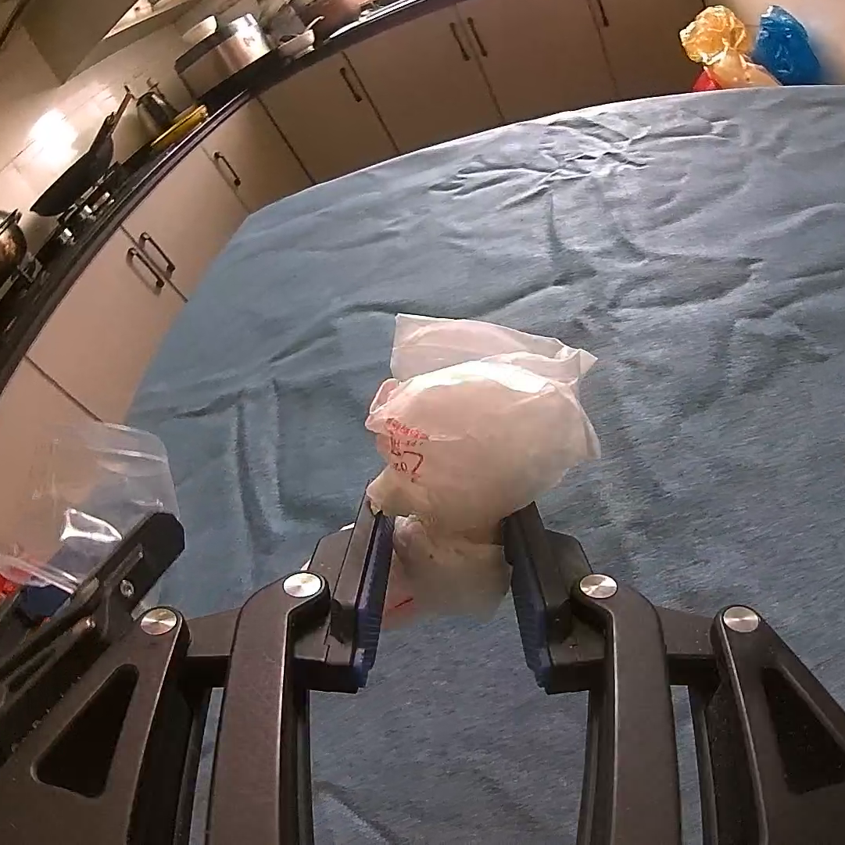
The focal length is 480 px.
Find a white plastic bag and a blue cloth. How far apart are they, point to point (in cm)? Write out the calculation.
White plastic bag: pixel (479, 423), depth ≈ 9.3 cm
Blue cloth: pixel (831, 388), depth ≈ 14.6 cm
Difference in the image plane ≈ 14.9 cm
Depth difference = 14.6 - 9.3 = 5.3 cm
Distance = √(difference in the image plane² + depth difference²) = √(14.9² + 5.3²) = 15.8 cm
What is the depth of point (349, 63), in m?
1.250
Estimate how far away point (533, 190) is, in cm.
30.6
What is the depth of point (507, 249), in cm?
27.5
